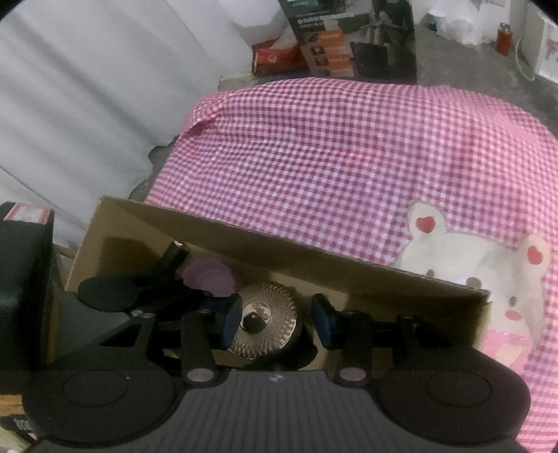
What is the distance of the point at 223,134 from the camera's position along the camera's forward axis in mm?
318

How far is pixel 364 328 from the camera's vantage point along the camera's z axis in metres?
0.08

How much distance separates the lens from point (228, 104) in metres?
0.30

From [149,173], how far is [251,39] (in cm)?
81.1

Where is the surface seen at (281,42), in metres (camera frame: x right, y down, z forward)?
(0.019, -0.869, 0.940)

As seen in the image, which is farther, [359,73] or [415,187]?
[359,73]

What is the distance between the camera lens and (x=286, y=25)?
1.10 m

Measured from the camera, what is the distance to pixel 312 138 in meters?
0.27

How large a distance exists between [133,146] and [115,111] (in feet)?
0.65

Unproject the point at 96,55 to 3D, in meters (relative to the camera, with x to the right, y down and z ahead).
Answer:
(-0.700, -0.698, 0.636)

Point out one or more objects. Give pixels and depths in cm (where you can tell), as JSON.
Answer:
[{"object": "black cylinder", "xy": [174, 254], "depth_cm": 26.2}, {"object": "white curtain", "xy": [87, 105], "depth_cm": 74.0}, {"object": "cardboard box", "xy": [314, 265]}, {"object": "purple bowl", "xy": [209, 275], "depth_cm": 23.0}, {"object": "gold-lidded jar", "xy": [269, 314]}]

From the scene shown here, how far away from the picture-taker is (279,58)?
92.5 centimetres

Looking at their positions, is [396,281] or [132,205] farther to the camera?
[132,205]

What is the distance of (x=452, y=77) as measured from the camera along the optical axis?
0.72m

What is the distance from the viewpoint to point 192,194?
309 millimetres

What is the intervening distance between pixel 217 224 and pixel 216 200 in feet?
0.51

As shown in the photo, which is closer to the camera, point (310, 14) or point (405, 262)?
point (405, 262)

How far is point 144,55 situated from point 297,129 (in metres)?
0.98
